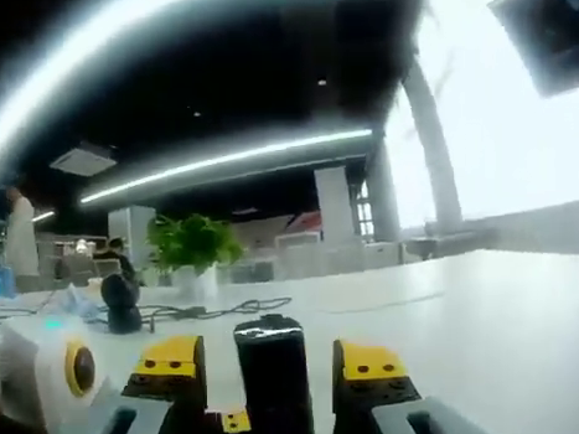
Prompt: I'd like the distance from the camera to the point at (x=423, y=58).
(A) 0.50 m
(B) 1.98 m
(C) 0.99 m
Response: B

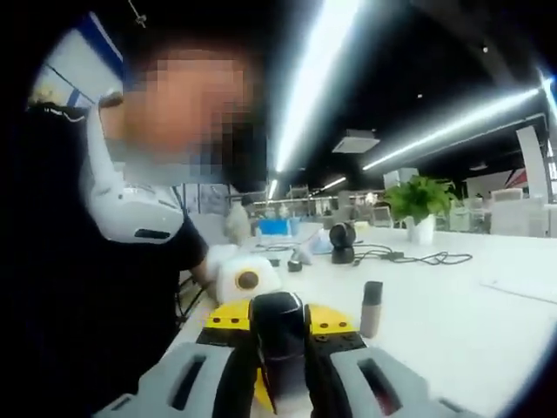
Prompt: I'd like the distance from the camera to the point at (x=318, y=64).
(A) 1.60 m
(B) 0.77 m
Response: A

